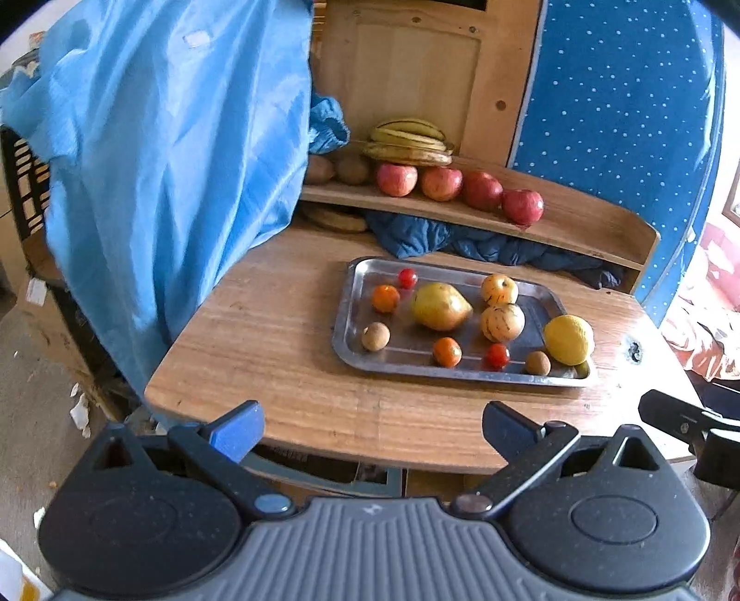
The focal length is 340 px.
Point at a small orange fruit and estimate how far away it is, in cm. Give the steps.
Location: (448, 353)
Endpoints: (437, 340), (457, 363)
Apparent span = √((457 - 437)² + (363 - 340)²) = 30 px
Actual span ≈ 3.0 cm
Distance = focal length · actual span / apparent span = 340 · 3.0 / 30 = 34.0 cm
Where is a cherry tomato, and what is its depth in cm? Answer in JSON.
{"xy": [407, 276], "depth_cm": 42.6}
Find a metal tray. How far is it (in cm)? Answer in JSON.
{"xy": [407, 355], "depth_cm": 34.5}
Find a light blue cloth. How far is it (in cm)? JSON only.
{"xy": [165, 115], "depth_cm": 24.5}
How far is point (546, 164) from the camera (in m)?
0.513
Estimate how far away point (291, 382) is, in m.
0.297
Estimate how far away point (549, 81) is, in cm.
41.2
